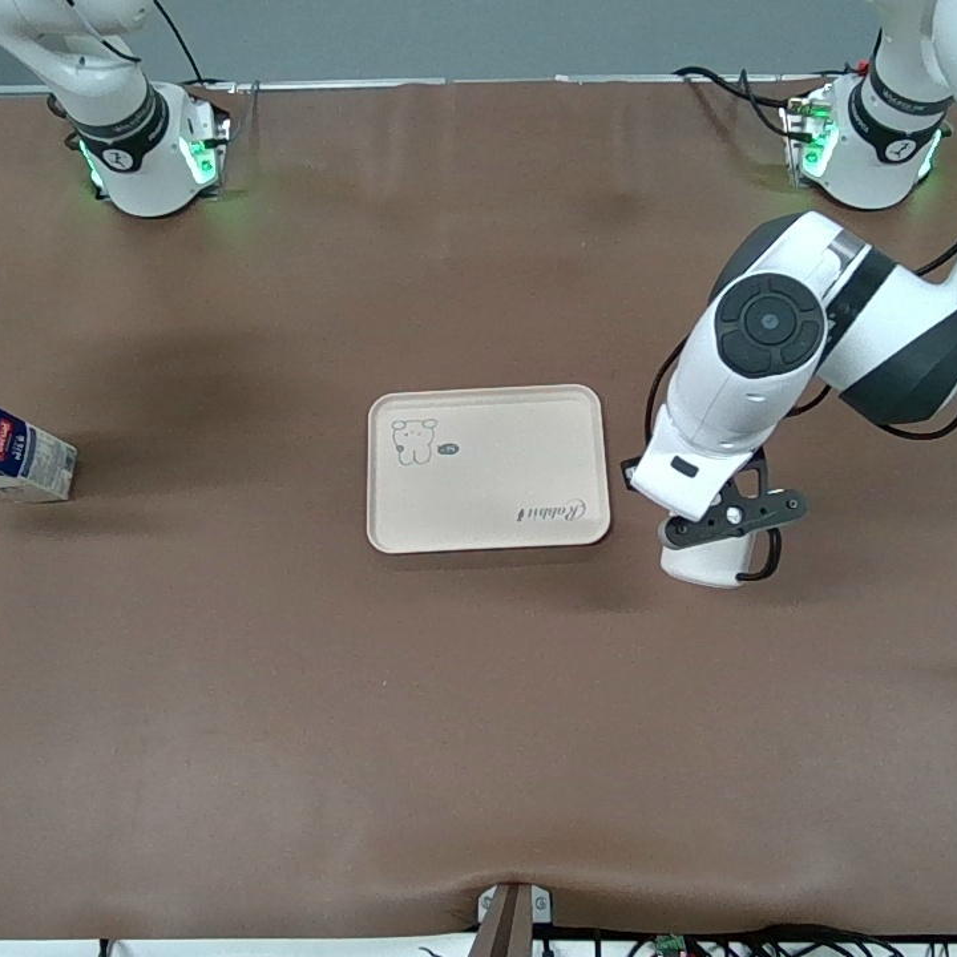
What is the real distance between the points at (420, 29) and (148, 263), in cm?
155.4
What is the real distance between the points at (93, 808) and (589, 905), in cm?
57.0
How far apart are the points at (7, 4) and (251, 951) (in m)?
1.06
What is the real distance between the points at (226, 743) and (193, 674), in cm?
9.3
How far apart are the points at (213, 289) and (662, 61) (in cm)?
165.5
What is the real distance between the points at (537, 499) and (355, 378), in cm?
30.0
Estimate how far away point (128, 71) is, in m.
1.09
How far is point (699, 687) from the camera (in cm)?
103.1
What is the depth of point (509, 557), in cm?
109.5
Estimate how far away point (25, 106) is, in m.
1.36
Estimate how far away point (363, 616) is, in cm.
107.4
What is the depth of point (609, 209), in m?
1.27
